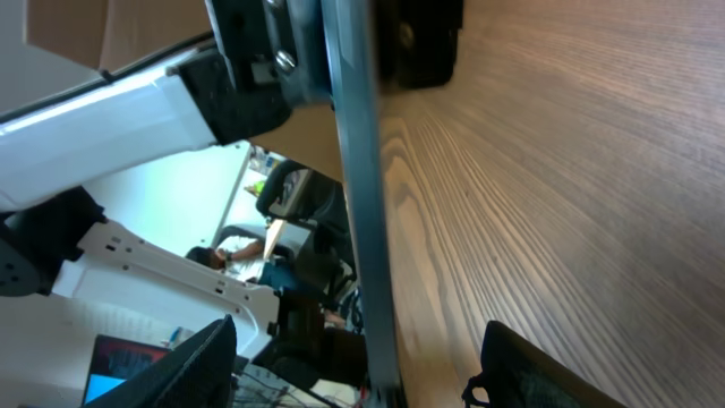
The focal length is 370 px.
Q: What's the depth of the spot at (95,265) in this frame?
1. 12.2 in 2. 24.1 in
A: 1
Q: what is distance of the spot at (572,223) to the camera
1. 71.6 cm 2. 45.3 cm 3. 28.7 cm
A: 3
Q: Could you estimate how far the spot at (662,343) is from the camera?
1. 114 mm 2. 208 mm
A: 2
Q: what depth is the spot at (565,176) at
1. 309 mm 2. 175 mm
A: 1
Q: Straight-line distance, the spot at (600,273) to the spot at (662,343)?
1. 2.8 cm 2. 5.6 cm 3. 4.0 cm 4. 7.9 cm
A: 2
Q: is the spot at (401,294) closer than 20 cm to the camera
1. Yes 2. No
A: 2
